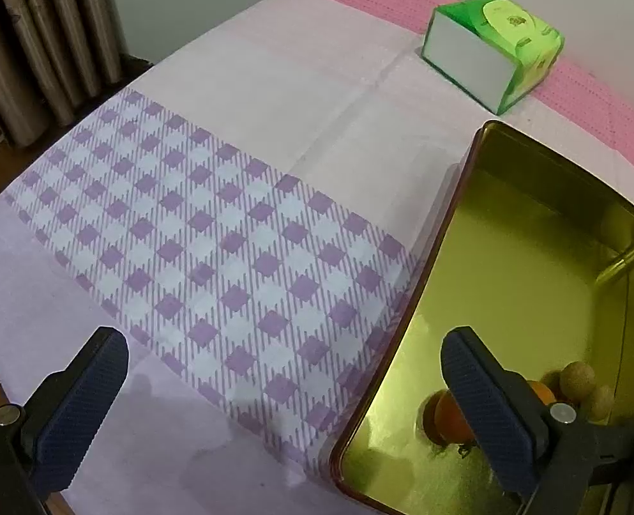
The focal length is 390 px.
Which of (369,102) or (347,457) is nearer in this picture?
(347,457)

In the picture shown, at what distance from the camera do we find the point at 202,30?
710 millimetres

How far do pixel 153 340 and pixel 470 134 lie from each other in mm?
273

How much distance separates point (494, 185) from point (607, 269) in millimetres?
118

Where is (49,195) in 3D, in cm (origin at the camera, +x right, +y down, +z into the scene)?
(-18.3, -3.8, 22.2)

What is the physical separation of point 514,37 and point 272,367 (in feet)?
1.04

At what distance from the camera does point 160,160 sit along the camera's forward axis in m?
0.25

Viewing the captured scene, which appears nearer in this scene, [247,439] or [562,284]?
[247,439]

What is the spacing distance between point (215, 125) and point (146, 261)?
0.373ft

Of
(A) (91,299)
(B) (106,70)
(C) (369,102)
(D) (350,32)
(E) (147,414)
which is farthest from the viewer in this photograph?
(B) (106,70)

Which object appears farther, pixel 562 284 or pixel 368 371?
pixel 562 284

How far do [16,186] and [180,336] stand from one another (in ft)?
0.57

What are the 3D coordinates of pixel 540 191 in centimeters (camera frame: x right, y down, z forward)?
(16.7, -4.4, 25.5)

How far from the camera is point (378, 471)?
0.577ft

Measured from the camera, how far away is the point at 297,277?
21.8 cm

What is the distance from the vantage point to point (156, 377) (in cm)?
18.4

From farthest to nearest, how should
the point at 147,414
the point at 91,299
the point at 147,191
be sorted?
the point at 147,191 → the point at 91,299 → the point at 147,414

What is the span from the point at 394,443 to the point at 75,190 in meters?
0.25

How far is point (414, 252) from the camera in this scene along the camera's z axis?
0.767 feet

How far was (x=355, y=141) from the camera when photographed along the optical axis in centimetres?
27.1

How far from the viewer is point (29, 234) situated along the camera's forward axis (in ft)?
0.68

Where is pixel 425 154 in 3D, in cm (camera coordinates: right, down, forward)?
(8.0, -7.4, 27.3)

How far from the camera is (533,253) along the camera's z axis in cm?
24.4
